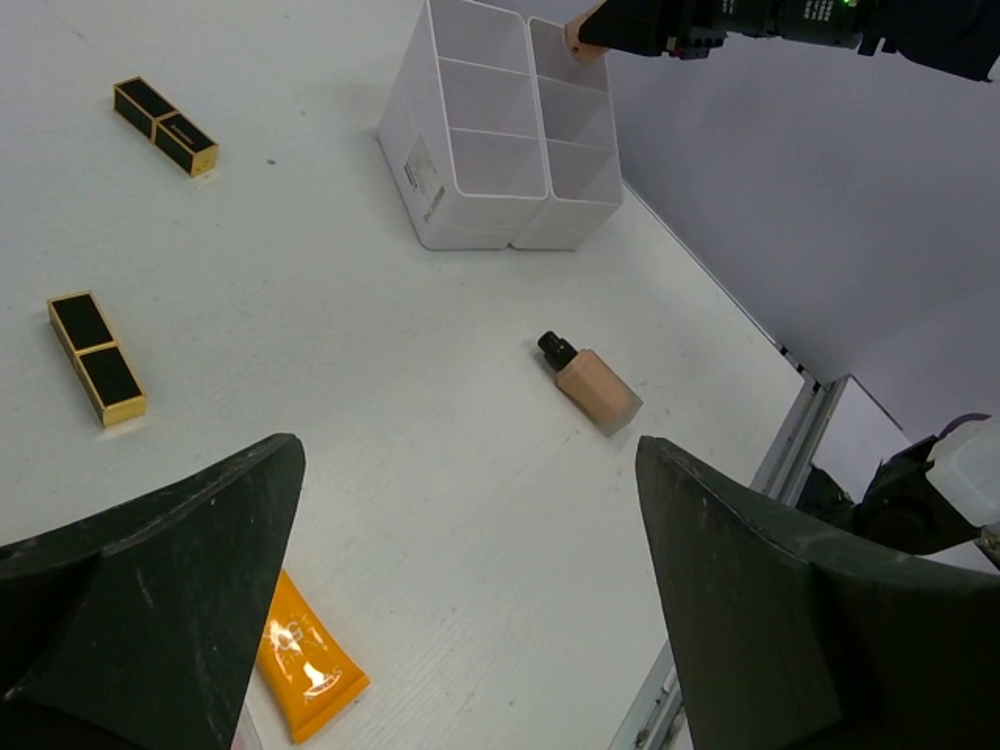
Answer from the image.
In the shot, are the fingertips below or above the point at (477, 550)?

The fingertips appear above the point at (477, 550) in the shot.

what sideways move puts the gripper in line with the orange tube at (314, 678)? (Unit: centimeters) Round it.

Best guess: 8 cm to the left.

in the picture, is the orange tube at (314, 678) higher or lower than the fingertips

The orange tube at (314, 678) is lower in the picture.

